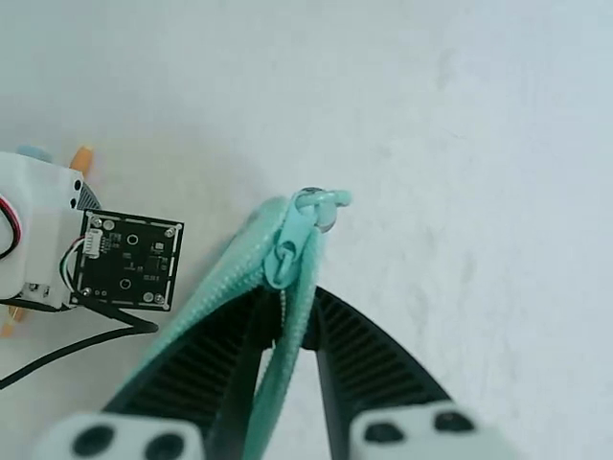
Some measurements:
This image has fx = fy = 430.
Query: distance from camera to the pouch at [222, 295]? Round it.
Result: 5in
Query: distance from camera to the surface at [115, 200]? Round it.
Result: 12in
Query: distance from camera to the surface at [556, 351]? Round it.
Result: 12in
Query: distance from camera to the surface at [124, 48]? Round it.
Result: 12in
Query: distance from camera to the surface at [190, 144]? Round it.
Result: 12in
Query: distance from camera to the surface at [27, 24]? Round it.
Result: 12in
